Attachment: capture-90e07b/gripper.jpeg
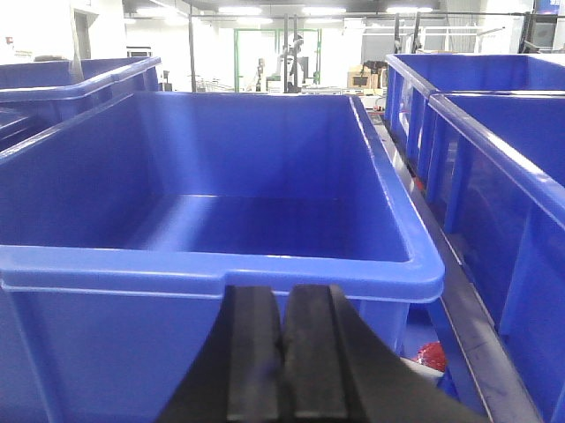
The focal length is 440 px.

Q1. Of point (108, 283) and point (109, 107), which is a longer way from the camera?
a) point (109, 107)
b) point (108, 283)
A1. a)

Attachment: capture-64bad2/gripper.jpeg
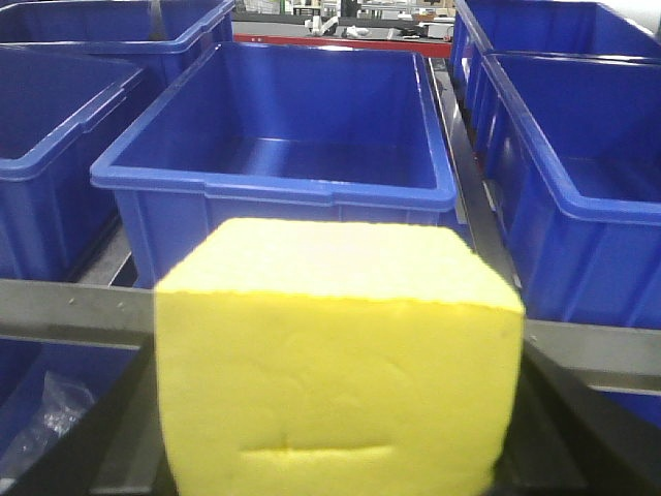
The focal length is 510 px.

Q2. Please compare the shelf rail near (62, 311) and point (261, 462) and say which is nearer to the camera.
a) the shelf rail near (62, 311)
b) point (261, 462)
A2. b)

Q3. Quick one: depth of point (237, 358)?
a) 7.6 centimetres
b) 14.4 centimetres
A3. a)

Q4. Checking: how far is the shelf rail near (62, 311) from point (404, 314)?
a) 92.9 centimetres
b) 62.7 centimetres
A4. b)

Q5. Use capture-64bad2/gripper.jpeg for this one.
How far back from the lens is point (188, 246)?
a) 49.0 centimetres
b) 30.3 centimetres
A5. a)

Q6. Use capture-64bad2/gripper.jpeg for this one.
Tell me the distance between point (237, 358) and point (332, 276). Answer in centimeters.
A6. 1.9 centimetres

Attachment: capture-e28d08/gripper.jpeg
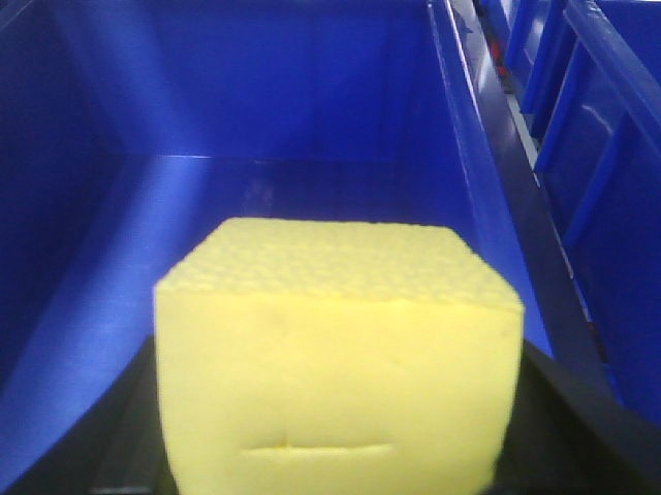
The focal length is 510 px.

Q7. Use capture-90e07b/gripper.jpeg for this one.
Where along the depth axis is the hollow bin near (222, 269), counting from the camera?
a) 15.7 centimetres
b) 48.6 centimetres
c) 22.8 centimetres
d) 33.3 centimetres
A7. c)

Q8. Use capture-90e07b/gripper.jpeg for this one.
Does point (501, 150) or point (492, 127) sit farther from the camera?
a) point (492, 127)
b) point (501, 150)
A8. a)

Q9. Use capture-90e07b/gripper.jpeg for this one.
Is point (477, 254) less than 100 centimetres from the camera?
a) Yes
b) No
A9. a)

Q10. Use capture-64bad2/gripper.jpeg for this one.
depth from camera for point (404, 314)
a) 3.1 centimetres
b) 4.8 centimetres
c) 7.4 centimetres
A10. c)

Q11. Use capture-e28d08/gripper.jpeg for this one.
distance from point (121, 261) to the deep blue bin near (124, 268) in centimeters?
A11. 0.9 centimetres

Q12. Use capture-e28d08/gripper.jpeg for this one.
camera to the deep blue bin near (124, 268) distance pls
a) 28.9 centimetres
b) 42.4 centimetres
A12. b)

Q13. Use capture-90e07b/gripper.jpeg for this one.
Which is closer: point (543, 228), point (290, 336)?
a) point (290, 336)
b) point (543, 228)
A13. a)

